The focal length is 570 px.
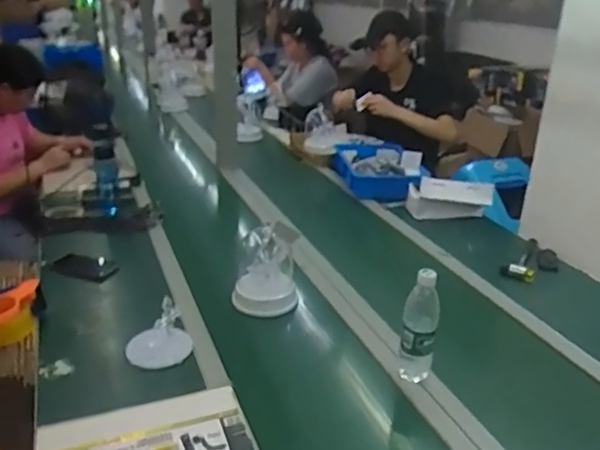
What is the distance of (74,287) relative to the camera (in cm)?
146.1

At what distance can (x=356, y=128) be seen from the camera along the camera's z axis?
256.0cm

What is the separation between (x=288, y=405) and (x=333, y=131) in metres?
1.495

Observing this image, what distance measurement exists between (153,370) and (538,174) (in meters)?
1.216

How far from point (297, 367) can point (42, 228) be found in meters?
0.993

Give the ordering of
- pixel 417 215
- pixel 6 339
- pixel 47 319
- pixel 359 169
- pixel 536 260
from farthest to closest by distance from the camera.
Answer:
pixel 359 169 > pixel 417 215 > pixel 536 260 > pixel 47 319 > pixel 6 339

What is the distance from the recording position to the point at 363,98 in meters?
2.543

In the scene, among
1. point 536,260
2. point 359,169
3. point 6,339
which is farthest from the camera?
point 359,169

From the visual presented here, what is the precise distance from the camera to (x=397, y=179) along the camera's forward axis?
6.623 feet

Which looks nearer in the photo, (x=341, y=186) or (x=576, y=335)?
(x=576, y=335)

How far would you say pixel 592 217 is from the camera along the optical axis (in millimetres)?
1699

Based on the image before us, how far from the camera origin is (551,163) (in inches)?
65.76

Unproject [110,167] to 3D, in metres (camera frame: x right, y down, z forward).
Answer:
(-0.709, -0.217, 2.141)

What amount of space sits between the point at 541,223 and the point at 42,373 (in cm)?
141.9

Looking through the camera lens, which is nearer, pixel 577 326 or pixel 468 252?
pixel 577 326

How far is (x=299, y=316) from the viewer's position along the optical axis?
4.296 ft

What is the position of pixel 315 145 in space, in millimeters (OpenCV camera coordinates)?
(69, -355, 2544)

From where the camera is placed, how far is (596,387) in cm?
108.8

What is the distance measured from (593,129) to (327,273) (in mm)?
880

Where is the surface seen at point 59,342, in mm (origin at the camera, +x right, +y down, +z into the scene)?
(-538, 264, 1280)

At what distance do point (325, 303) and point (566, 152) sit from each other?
857 mm

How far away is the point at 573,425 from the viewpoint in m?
1.095

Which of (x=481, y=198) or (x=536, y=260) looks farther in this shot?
(x=481, y=198)
